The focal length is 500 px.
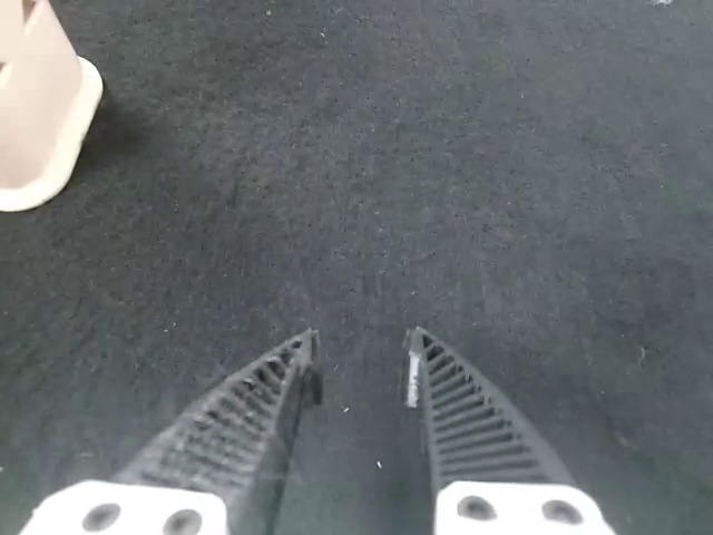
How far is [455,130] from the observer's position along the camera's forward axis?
19.6cm

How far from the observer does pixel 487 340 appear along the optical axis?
0.17 m

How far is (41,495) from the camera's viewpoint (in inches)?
5.81

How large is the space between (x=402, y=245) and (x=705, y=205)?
0.382 feet

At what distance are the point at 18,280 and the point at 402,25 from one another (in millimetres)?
174

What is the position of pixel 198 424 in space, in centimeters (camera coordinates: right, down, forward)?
(-2.8, 3.0, 9.3)

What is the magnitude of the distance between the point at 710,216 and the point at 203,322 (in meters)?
0.19

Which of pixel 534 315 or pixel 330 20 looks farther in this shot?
pixel 330 20

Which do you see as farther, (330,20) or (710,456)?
(330,20)

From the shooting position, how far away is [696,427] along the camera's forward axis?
164 millimetres

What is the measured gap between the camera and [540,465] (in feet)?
0.28

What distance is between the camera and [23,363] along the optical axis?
0.16 meters

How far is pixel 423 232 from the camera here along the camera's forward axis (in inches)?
7.13

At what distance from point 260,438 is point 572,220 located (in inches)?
5.65

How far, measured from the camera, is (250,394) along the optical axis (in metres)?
0.10

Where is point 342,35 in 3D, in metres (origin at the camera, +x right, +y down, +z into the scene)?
(-0.003, -0.092, 0.208)

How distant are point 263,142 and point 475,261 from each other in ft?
0.29

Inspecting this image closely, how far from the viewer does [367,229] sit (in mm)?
180

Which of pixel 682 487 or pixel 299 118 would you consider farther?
pixel 299 118

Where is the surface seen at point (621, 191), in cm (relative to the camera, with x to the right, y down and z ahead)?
(10.2, -2.6, 19.1)

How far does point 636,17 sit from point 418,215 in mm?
138
